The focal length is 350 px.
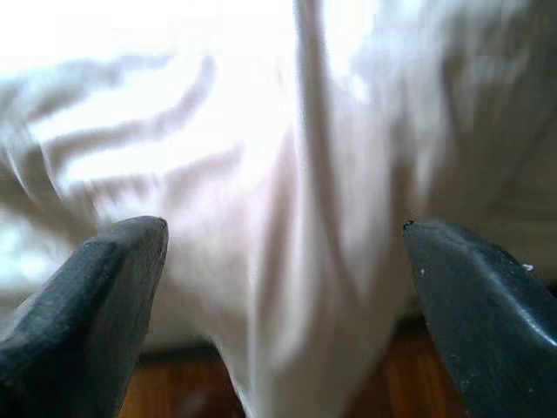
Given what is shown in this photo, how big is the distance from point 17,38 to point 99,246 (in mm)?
217

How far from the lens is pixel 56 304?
57mm

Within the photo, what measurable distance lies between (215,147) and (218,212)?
3.4 cm

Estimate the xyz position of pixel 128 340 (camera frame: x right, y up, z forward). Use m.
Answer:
(-0.032, -0.028, 0.073)

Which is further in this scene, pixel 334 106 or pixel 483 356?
pixel 334 106

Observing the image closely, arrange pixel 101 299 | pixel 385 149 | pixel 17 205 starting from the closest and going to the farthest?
1. pixel 101 299
2. pixel 385 149
3. pixel 17 205

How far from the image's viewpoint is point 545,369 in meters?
0.053

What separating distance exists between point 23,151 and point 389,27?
21.4 centimetres

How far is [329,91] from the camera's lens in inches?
6.70

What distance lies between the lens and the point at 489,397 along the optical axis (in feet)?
0.215

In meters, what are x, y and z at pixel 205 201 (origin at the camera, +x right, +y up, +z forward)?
(-0.037, 0.002, 0.177)

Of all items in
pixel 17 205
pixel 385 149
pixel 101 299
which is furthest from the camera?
pixel 17 205

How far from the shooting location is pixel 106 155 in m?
0.189

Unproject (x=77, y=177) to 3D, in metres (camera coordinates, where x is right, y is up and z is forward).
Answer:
(-0.113, 0.016, 0.193)

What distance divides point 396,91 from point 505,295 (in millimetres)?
133

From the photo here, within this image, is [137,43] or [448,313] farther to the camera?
[137,43]

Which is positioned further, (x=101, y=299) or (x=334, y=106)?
(x=334, y=106)

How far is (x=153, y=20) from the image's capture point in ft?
0.659

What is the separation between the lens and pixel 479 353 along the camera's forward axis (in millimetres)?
69

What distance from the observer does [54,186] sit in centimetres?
20.1

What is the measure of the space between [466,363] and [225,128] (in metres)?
0.147

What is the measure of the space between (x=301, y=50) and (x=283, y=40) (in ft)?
0.040

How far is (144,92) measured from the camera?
0.191 metres
